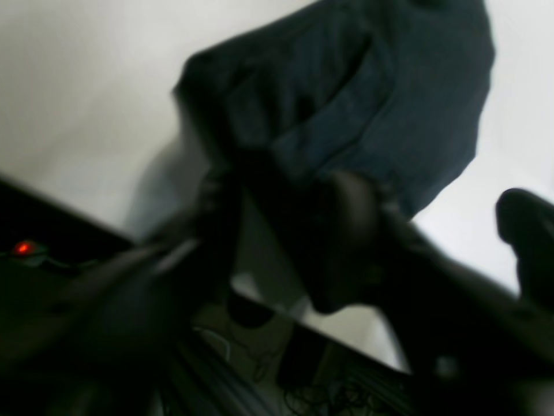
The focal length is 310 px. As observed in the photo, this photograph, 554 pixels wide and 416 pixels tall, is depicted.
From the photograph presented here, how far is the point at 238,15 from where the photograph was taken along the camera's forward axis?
14.8 cm

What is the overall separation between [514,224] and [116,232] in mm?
255

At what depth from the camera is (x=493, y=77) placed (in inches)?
13.27

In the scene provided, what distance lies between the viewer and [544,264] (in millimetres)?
207

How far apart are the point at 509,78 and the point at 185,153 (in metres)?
0.412

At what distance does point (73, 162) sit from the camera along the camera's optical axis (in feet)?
0.381

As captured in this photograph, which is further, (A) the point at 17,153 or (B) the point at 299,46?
(B) the point at 299,46

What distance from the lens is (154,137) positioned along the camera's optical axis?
131 mm

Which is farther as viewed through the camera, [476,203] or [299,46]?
[476,203]

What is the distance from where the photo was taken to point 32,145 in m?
0.109

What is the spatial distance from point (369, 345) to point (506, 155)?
0.314 metres

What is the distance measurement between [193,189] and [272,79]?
2.38 inches

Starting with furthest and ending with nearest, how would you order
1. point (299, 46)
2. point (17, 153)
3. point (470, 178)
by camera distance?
point (470, 178), point (299, 46), point (17, 153)

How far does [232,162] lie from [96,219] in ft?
0.188

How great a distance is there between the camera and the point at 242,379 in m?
0.351

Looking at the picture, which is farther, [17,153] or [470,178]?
[470,178]

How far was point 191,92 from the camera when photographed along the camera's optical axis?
135 millimetres

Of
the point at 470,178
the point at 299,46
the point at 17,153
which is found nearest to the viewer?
the point at 17,153

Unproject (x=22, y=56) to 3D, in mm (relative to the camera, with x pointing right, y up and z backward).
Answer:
(-83, 49, -105)

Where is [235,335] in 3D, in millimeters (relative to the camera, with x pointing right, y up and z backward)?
(-135, -415, -1023)

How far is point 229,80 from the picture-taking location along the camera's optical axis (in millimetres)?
134

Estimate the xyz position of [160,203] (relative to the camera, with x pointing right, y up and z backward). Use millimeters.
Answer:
(-50, 2, -135)

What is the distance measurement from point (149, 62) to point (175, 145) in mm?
34
